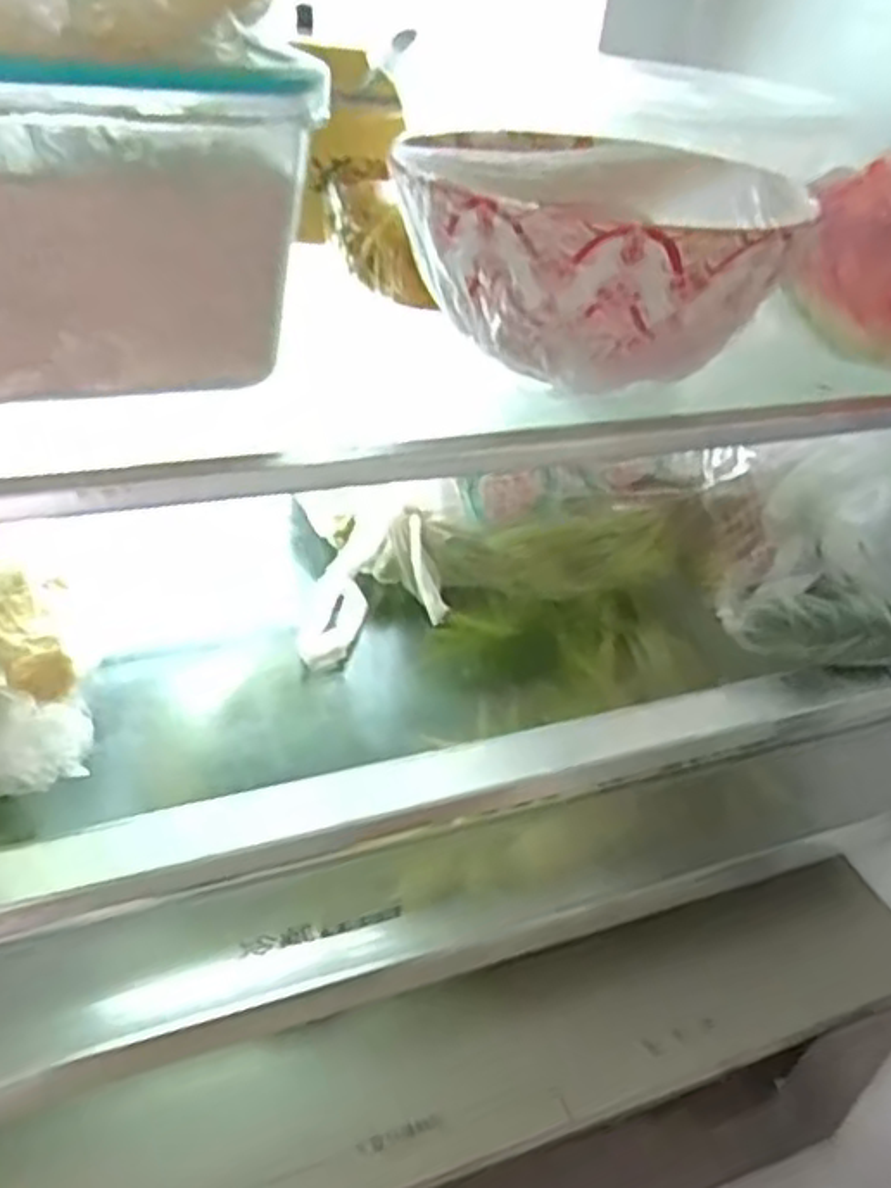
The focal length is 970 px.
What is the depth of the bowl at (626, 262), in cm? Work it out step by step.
Endpoints: (389, 175), (815, 216)
True size ≈ 17.2 cm
Apparent size = √((815 − 389)² + (216 − 175)²) = 428 px
Distance from the camera = focal length × true size ÷ apparent size = 970 × 17.2 ÷ 428 = 39.0 cm
